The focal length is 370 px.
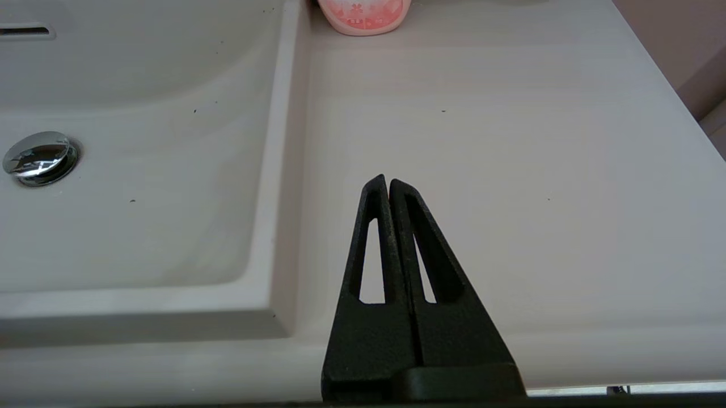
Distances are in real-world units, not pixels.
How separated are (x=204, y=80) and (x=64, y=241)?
8.64 inches

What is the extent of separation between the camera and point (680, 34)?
56.5 centimetres

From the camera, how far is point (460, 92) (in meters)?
0.363

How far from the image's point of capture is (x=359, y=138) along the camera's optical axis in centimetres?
34.0

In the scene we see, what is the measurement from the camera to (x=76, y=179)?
1.282 ft

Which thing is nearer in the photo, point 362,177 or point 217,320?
point 217,320

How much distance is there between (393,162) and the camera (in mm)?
325

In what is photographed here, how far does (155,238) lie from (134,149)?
0.432 feet

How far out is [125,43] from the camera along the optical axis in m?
0.392

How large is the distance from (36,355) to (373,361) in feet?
1.010

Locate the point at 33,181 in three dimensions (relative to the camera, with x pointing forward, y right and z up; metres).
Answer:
(0.386, -0.357, 0.027)

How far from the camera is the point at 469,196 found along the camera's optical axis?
0.993 ft

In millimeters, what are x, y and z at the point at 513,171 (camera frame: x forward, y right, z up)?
(314, 128, 30)

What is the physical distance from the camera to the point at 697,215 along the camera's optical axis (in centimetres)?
28.4

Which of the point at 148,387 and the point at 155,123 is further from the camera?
the point at 155,123

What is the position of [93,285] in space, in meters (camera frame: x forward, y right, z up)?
(0.322, -0.243, -0.071)

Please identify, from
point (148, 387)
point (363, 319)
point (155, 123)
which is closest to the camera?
point (363, 319)

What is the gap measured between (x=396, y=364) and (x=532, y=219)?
257 millimetres

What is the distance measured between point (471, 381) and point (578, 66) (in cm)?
41.2

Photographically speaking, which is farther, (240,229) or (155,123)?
(155,123)

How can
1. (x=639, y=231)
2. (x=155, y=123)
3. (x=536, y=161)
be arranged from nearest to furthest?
(x=639, y=231)
(x=536, y=161)
(x=155, y=123)

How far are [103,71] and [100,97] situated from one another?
35 mm

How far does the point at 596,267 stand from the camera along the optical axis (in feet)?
0.876
